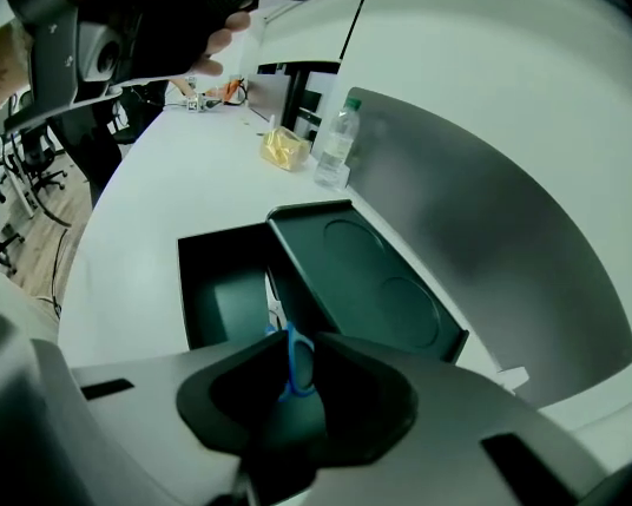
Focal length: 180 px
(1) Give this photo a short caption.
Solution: Gripper over scissors in an open dark box
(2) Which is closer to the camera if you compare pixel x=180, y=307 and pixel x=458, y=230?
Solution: pixel x=180, y=307
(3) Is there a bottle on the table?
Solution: Yes, a clear plastic one
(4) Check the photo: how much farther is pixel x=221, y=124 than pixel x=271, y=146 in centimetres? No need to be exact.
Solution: 18
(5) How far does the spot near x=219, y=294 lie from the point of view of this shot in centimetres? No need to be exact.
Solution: 19
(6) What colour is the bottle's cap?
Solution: Green
